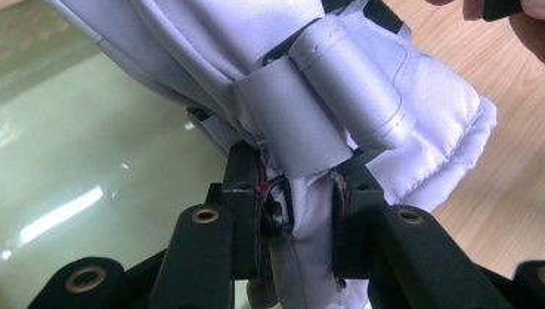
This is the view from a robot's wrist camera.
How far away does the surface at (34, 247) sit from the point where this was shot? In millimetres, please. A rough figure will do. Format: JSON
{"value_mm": 195}
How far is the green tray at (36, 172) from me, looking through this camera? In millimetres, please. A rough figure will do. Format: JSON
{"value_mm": 210}
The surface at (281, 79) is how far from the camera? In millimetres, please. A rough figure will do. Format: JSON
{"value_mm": 74}
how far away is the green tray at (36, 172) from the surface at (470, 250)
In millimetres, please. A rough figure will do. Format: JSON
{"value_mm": 339}
